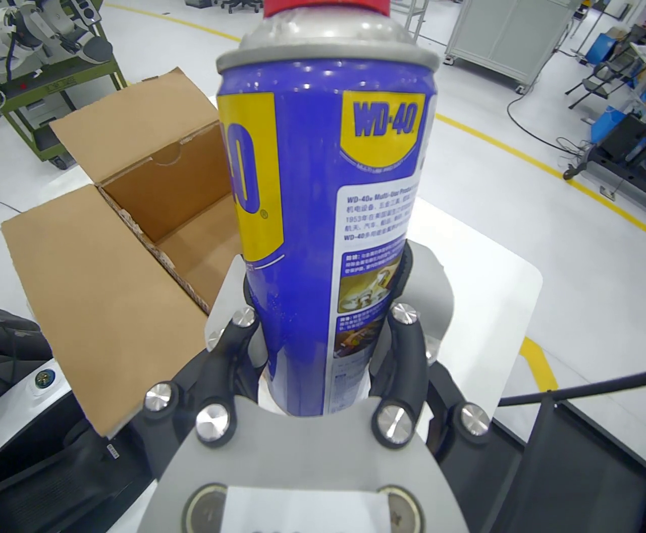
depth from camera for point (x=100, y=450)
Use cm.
Around 54.8 cm
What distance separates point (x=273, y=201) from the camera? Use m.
Around 0.065 m
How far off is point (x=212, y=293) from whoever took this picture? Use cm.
Around 41.4 cm
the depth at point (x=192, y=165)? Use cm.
Around 42.3 cm
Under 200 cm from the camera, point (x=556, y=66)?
Nope
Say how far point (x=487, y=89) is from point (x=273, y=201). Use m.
Around 3.496 m
